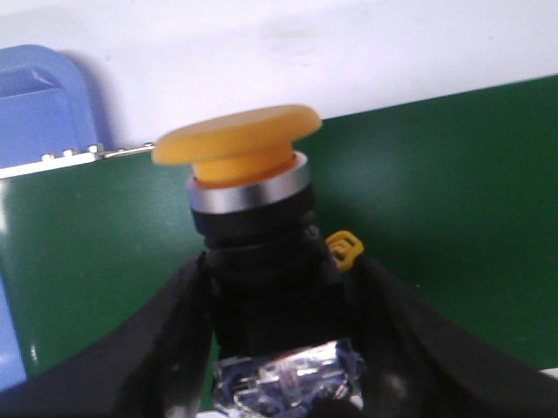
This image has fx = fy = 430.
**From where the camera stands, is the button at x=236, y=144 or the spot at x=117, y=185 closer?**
the button at x=236, y=144

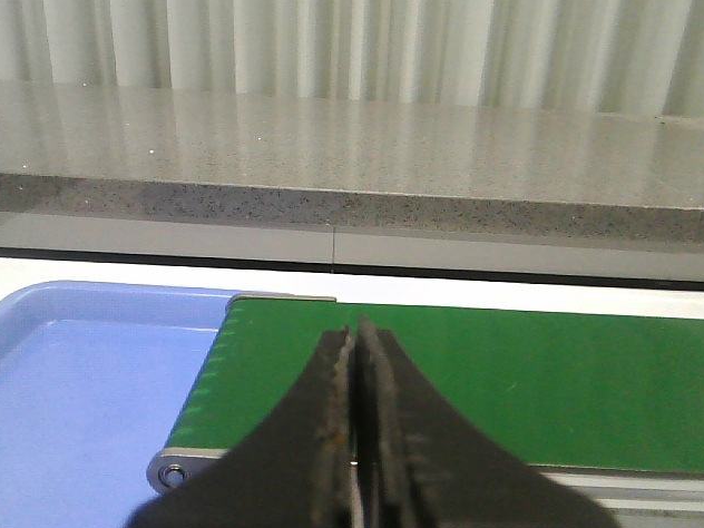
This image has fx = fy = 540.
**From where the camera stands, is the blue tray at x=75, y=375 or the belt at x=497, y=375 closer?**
the belt

